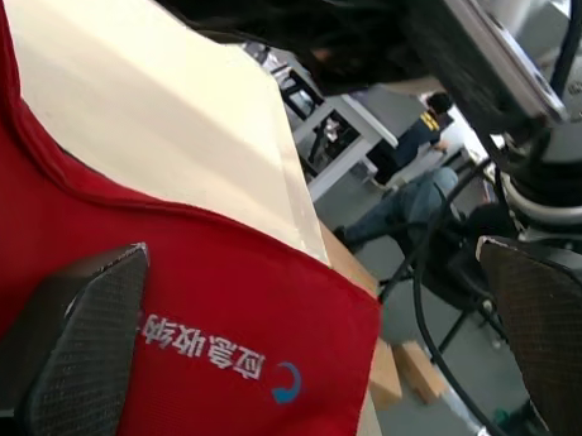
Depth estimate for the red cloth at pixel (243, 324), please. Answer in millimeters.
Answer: 112 millimeters
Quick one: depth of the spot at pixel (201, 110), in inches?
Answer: 12.8 inches
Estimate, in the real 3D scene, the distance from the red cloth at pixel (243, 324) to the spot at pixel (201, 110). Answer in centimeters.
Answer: 23.7 centimeters
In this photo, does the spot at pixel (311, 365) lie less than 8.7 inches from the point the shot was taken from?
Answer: yes
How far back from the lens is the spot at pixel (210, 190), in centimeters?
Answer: 26.4 centimeters
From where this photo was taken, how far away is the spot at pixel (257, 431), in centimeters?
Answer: 10.4 centimeters
